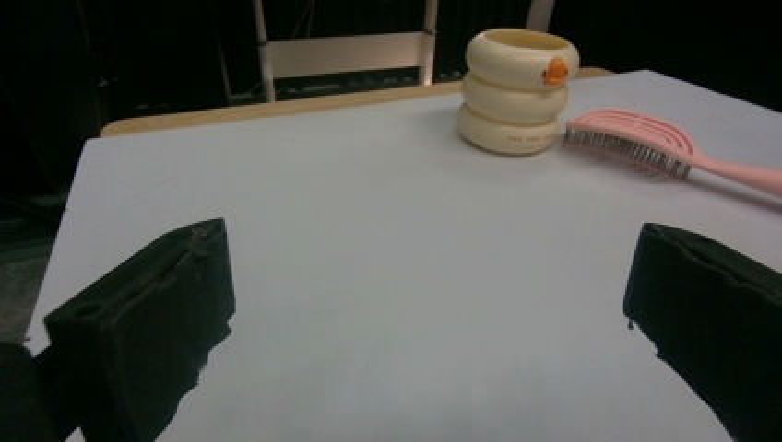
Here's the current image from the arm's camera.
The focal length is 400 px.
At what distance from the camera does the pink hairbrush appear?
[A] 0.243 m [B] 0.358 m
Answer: [B]
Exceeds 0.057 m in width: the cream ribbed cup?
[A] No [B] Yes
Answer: [B]
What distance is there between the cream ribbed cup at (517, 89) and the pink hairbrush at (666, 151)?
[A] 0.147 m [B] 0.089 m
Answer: [A]
